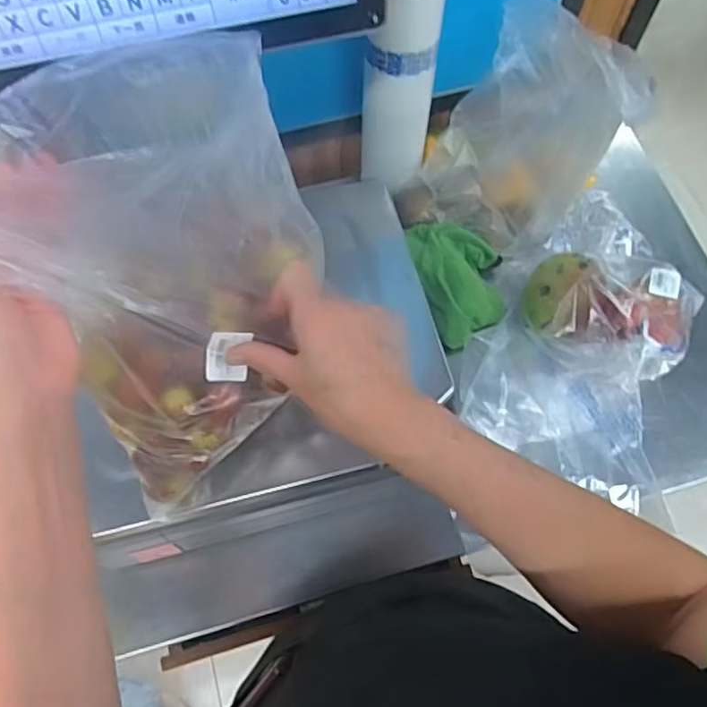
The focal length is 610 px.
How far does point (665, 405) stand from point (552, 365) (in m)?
0.134

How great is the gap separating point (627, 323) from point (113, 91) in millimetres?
542

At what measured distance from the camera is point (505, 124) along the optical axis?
68.9 centimetres

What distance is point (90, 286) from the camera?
355mm

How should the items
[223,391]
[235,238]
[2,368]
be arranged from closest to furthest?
[2,368] → [235,238] → [223,391]

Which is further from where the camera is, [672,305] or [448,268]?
[448,268]

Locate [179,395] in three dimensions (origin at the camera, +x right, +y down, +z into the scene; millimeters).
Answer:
(-120, 29, 423)

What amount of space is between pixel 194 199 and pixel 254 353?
133 millimetres

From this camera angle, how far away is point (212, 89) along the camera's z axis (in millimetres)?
287

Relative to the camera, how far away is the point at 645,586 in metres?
0.351

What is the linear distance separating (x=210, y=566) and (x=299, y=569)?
0.091 metres

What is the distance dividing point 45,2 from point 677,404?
70.1 centimetres

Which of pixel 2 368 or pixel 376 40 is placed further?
pixel 376 40

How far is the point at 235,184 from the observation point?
33.3 cm

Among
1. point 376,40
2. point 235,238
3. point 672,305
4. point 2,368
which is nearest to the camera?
point 2,368

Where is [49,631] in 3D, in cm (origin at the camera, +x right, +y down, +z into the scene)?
(-14.9, 13.6, 30.2)

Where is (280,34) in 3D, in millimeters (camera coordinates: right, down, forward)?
(-56, -245, 468)

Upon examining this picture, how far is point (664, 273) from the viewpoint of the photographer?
669 millimetres

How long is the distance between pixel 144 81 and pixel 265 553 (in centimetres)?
49.5

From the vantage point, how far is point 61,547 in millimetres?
316

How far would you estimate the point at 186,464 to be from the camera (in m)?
0.463

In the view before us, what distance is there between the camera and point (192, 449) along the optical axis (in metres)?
0.453

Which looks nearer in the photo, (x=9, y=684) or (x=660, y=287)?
(x=9, y=684)
